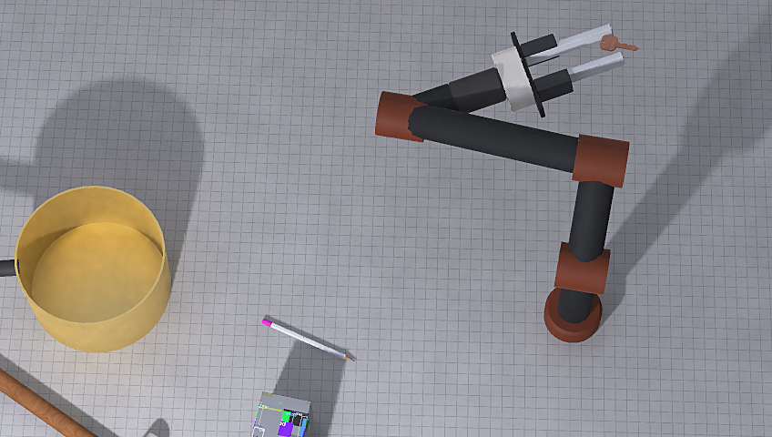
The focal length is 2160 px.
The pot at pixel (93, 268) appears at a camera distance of 2.98 metres.
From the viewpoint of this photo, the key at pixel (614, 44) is 2.86 metres away.
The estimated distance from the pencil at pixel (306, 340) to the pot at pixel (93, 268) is 0.31 metres.
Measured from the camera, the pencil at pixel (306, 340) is 2.93 metres away.
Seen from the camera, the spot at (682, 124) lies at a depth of 3.07 metres.
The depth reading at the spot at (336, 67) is 3.10 metres.
